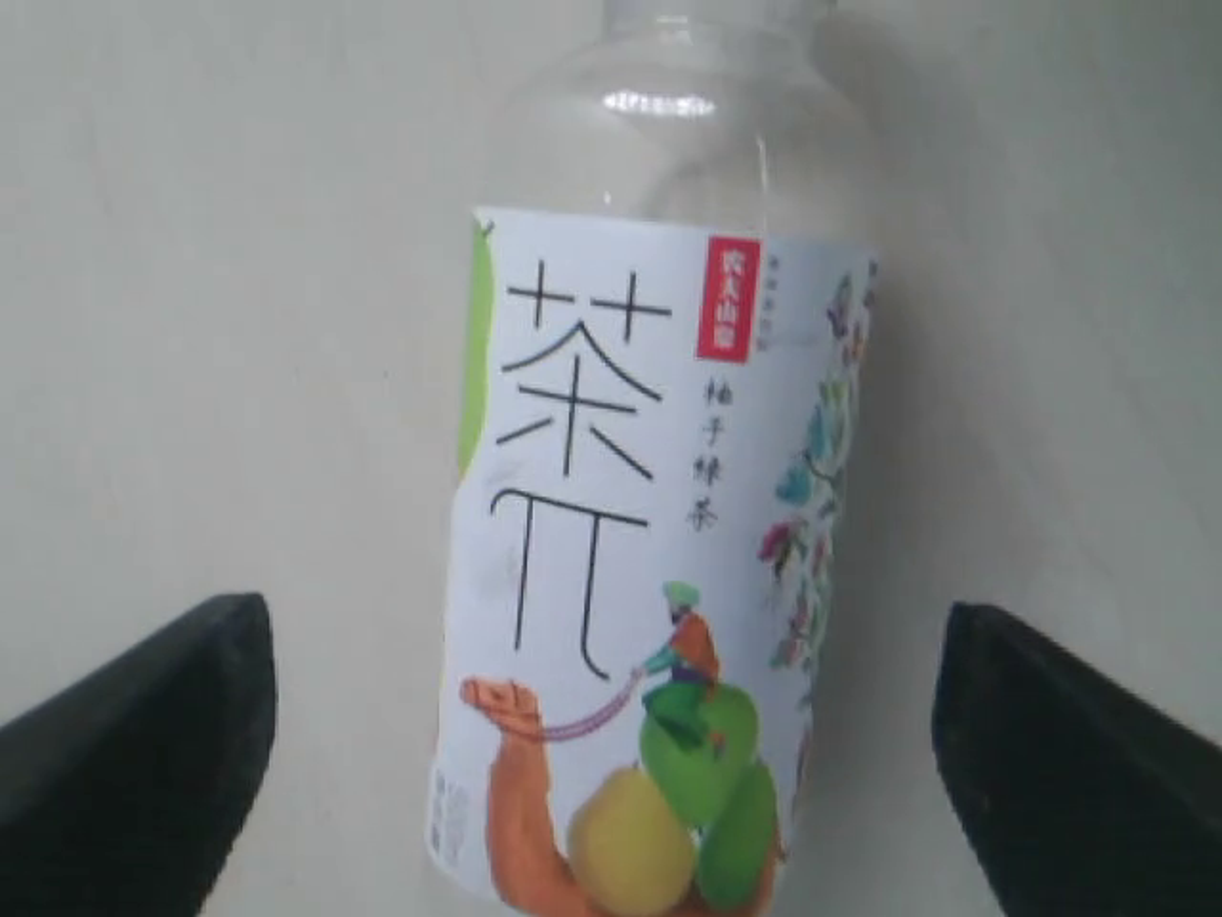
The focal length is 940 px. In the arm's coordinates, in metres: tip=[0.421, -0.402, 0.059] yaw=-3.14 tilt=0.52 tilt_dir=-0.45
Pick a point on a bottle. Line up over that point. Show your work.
Bottle: at (650, 575)
Going straight down, the gripper lands at: (671, 624)
Error right in the picture ≈ -0.003 m
Error up in the picture ≈ 0.007 m
Picture right, in the arm's axes = (cos(yaw), sin(yaw)) = (cos(-3.14), sin(-3.14)) = (-1.000, -0.002)
Picture up, in the arm's axes = (-sin(yaw), cos(yaw)) = (0.002, -1.000)
Move = error right · picture right + error up · picture up = -0.003 · (-1.000, -0.002) + 0.007 · (0.002, -1.000) = (0.003, -0.007) m
New position = tip + move = (0.421, -0.402) + (0.003, -0.007) = (0.424, -0.409) m
Distance to move = √(0.003² + (-0.007)²) = 0.008 m
Lined up to begin with (within 0.02 m)? 0.008 < 0.02, so yes
